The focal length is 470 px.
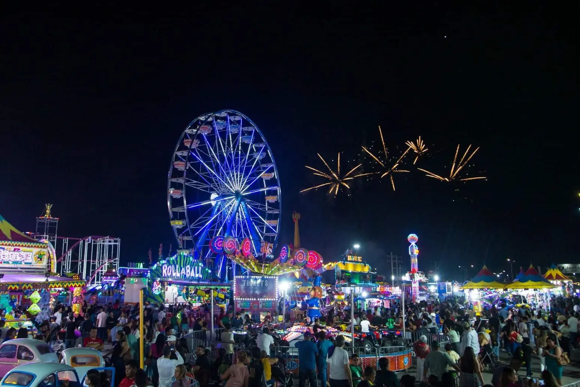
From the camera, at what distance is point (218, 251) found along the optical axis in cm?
2380

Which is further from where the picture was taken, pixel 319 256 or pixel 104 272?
pixel 104 272

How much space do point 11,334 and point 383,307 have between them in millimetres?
19910

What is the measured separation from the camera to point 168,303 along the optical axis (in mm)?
29891

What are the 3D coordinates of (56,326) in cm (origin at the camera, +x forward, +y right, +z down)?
(1452, -723, 412)

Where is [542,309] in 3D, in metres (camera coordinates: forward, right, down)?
(28.77, 15.51, 7.14)

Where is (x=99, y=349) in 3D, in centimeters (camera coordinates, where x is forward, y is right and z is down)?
(1048, -425, 348)

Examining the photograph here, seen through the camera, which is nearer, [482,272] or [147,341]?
[147,341]

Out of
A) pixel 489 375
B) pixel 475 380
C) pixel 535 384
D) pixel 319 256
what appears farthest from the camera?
pixel 319 256

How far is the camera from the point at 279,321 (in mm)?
17609

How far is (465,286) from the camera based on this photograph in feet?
90.5

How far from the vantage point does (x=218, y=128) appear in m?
32.6

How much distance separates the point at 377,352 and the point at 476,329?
197 inches

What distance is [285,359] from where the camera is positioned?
1090cm

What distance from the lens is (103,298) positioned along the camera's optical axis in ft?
112

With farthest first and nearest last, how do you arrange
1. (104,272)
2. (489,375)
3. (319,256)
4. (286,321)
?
(104,272)
(319,256)
(286,321)
(489,375)

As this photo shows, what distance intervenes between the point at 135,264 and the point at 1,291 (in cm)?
4981

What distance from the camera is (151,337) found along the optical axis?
12.8m

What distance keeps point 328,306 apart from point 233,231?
10089 millimetres

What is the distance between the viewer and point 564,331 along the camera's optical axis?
1387cm

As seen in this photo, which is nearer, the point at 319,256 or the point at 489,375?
the point at 489,375

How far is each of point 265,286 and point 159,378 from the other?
1347 centimetres

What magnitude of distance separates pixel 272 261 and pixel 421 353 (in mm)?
14774
